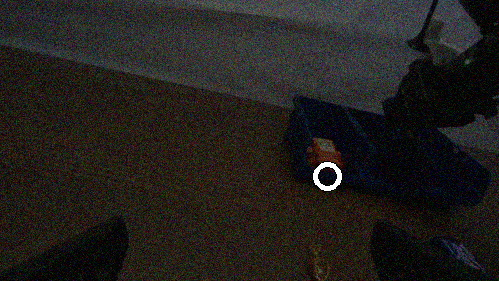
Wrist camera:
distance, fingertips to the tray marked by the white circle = 30.6 centimeters
